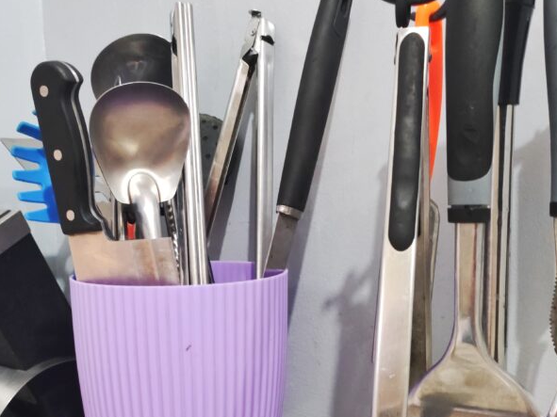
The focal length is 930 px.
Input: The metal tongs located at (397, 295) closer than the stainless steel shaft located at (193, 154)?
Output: yep
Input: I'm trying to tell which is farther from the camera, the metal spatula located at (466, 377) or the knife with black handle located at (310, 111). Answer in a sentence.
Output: Comparing the metal spatula located at (466, 377) with the knife with black handle located at (310, 111), the object at greater depth is the knife with black handle.
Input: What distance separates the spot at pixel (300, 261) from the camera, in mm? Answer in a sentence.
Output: Along the camera's viewing axis, the spot at pixel (300, 261) is 694mm out.
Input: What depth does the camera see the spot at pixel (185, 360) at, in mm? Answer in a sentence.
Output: The spot at pixel (185, 360) appears at a camera distance of 565mm.
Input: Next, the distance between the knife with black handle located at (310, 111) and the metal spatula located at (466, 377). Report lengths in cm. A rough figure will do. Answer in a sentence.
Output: The vector from the knife with black handle located at (310, 111) to the metal spatula located at (466, 377) has a length of 22cm.
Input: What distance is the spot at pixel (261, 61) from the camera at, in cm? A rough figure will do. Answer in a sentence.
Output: The spot at pixel (261, 61) appears at a camera distance of 65cm.
